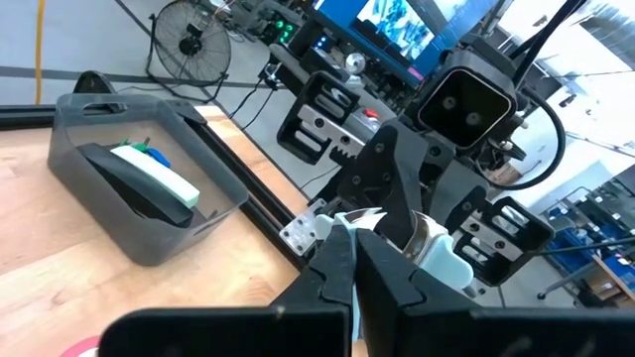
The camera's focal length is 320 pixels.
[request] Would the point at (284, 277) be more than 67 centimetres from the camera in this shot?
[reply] nope
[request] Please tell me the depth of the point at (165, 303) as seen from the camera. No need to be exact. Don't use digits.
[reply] thirty-three centimetres
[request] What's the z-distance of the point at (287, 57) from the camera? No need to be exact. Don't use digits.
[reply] eighty-one centimetres
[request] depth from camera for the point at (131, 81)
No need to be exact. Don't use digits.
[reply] two hundred six centimetres
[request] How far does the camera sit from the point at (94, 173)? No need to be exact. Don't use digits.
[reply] thirty-two centimetres
